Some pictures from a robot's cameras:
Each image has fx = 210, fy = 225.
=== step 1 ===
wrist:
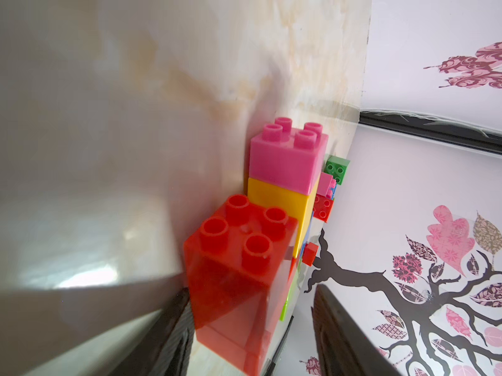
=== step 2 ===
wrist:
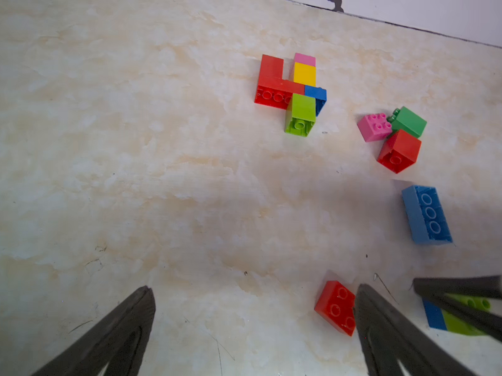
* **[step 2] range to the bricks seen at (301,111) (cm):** 26.8
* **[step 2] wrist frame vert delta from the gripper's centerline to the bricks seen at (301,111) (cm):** up by 4.0
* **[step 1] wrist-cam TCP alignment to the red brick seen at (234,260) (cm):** left by 0.6; up by 3.4
